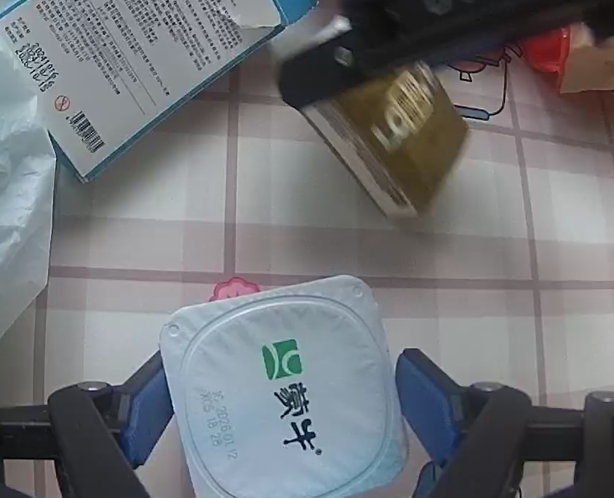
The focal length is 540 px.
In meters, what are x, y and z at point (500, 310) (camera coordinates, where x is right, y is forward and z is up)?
(0.087, 0.235, -0.028)

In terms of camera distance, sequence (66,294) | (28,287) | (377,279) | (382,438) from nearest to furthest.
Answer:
(382,438) < (28,287) < (66,294) < (377,279)

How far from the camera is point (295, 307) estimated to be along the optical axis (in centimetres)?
13.1

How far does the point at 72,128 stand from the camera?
0.177 metres

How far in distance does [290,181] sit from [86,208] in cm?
8.3

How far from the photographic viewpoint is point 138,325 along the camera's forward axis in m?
0.194

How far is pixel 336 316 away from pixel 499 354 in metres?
0.129

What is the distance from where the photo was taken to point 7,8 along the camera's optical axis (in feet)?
0.489

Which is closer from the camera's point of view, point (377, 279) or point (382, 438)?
point (382, 438)

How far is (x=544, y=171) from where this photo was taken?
259 mm

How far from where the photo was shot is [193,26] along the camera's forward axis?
193 mm

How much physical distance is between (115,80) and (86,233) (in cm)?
5.9

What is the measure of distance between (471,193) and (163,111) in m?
0.142

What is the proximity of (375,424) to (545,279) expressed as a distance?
0.505ft

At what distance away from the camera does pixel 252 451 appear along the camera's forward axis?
0.404ft

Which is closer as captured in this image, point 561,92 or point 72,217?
point 72,217

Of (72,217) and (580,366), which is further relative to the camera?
(580,366)

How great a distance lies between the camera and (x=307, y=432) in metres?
0.126

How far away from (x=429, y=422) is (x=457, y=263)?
13.2cm

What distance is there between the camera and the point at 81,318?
0.189 m

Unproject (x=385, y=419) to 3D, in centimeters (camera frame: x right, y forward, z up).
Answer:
(2.0, 13.0, -4.2)

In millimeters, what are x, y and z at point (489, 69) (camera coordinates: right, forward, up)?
(97, 265, 94)

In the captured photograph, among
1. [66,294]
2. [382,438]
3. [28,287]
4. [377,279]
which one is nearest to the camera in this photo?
[382,438]
